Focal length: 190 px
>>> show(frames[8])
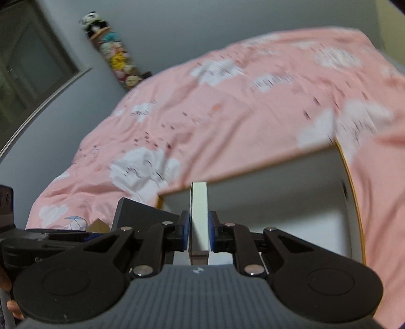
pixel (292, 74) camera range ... 21 in.
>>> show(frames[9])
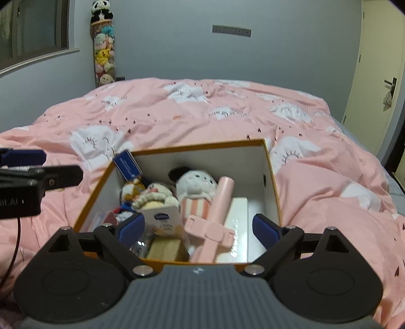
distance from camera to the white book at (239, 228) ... 11 in.
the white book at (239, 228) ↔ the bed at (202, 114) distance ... 23 in.
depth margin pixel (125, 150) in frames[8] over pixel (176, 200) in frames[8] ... 9 in.
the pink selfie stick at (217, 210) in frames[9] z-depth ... 11 in.
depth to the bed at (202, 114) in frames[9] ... 30 in.
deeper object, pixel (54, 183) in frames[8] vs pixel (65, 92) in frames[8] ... Pixel (65, 92) in frames[8].
